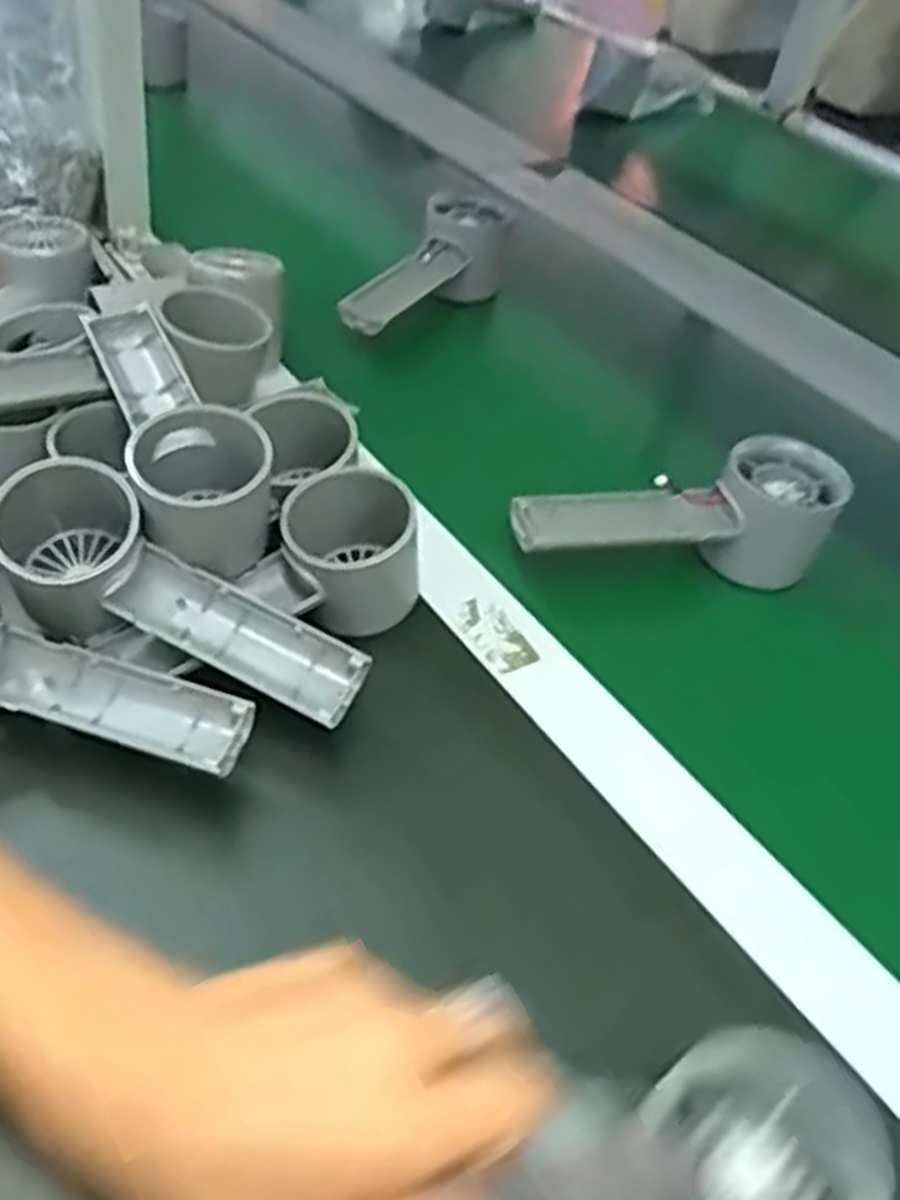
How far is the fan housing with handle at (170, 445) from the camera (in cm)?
44.9
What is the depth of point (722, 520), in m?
0.463
